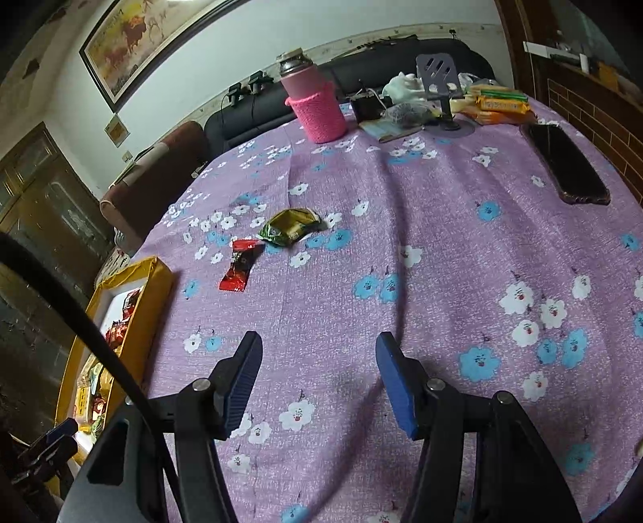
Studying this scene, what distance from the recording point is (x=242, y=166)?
0.49 m

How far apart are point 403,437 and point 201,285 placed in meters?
0.26

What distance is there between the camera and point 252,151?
537mm

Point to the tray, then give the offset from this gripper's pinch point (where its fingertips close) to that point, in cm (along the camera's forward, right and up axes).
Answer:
[160, 278], offset (15.5, -21.3, 2.9)

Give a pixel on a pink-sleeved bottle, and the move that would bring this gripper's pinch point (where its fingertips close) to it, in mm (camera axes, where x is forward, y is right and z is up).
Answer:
(315, 105), offset (206, -7, 307)

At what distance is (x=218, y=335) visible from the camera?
21.5 cm

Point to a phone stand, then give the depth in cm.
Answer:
[440,81], 23.9 cm

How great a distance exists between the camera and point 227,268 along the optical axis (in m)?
0.27

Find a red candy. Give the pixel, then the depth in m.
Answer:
[241, 264], 0.250 m

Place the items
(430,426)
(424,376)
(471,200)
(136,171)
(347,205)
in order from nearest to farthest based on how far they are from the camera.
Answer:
(430,426) < (424,376) < (471,200) < (347,205) < (136,171)

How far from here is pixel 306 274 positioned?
0.22 metres

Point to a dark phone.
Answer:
(566, 165)

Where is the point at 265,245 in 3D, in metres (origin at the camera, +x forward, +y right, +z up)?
(0.267, -0.058, 0.030)

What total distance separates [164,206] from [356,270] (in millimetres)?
1487

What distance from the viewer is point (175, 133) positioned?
1308 mm

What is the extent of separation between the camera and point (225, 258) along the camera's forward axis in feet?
0.94

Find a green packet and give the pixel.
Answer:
(289, 227)

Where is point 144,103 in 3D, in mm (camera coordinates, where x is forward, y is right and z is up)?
(1284, -1433, 1391)

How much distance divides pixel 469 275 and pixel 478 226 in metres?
0.05

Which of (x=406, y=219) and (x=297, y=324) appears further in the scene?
(x=406, y=219)

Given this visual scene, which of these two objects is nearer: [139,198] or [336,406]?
[336,406]

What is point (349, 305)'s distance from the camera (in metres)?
0.18

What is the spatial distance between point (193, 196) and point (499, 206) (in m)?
0.57
